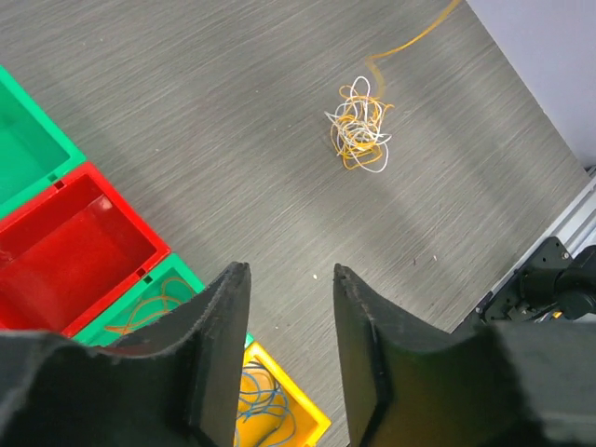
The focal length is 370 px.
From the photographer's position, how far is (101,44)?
17.63 inches

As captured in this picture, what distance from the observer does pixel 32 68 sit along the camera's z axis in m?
0.422

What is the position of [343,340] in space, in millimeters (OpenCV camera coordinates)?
(14, 35, 113)

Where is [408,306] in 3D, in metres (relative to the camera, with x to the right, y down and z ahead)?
(0.152, 0.113, 0.507)

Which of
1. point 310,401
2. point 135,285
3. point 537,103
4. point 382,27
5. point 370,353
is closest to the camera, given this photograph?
point 370,353

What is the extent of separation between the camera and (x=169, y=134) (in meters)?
0.454

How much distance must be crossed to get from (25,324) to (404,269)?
453 millimetres

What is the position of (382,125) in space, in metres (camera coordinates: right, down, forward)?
(0.123, -0.148, 0.541)

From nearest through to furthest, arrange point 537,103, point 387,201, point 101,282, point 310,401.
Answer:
point 310,401, point 101,282, point 387,201, point 537,103

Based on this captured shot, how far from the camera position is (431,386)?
0.050 meters

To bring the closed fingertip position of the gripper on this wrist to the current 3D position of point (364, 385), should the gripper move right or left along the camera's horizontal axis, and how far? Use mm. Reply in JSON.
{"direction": "right", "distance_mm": 18}

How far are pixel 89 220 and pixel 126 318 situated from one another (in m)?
0.119

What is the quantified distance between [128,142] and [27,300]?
0.205 metres

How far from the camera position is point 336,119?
521 millimetres

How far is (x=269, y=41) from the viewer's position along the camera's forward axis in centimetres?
51.1

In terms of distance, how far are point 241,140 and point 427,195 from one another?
0.283 m

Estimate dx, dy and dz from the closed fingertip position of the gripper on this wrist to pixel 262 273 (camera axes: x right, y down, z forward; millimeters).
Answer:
(-43, 42, 310)

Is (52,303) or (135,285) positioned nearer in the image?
(135,285)

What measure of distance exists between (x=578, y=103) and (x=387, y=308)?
75.0 cm

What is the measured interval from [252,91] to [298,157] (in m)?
0.108

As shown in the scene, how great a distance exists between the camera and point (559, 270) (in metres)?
0.499

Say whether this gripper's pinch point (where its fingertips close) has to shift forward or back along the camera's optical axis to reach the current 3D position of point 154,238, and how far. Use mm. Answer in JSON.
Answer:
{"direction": "forward", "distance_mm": 208}

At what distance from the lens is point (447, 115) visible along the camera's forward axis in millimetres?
577

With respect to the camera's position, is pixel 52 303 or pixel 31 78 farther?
pixel 31 78

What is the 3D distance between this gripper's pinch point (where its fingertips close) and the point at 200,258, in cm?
31.5

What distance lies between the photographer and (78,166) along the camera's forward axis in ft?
1.138

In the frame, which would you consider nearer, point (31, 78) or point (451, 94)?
point (31, 78)
